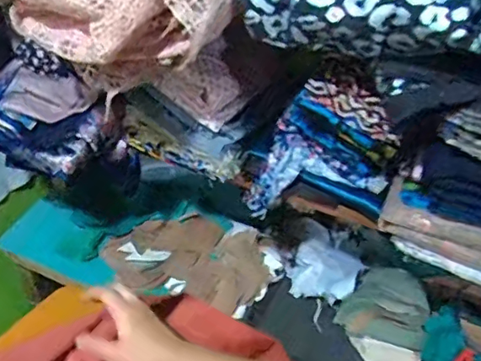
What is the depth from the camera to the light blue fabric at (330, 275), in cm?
92.2
